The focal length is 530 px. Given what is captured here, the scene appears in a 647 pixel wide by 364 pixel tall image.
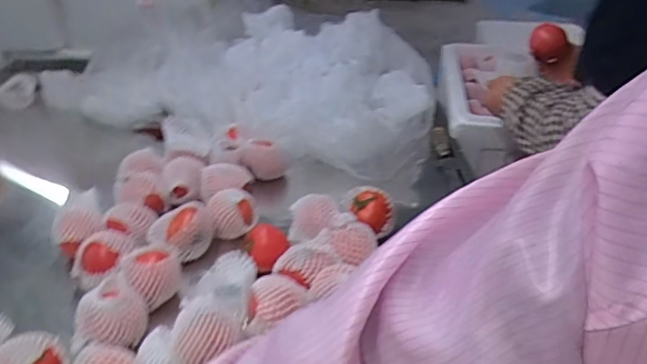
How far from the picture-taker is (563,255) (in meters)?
0.228

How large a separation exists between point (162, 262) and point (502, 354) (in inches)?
19.46

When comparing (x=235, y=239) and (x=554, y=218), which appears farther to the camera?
(x=235, y=239)

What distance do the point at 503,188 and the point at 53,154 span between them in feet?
3.399

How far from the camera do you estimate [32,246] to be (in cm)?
79.5

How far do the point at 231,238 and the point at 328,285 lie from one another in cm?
20.9

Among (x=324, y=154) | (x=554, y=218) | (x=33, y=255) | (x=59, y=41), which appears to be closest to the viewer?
(x=554, y=218)

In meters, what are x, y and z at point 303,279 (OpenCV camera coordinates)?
(-0.025, 0.119, 0.652)

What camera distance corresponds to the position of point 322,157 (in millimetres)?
905

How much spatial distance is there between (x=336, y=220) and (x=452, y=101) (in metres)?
0.595

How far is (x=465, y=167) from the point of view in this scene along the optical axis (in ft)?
3.201

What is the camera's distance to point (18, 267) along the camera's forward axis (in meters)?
0.730

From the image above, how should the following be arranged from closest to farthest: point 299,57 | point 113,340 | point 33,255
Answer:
point 113,340, point 33,255, point 299,57

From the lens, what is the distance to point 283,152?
36.31 inches

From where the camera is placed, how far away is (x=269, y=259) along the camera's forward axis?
70.9 centimetres

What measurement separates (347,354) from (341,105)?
0.663 m

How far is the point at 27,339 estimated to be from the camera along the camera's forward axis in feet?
1.793

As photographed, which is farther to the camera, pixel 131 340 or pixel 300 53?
pixel 300 53

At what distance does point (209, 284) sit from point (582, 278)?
1.699 ft

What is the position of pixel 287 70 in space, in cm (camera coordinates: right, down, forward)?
(-6.6, -20.6, 98.2)

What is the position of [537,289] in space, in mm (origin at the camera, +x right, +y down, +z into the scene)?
(93, 47, 232)

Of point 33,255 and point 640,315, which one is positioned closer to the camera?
point 640,315

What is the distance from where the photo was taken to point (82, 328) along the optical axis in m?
0.593
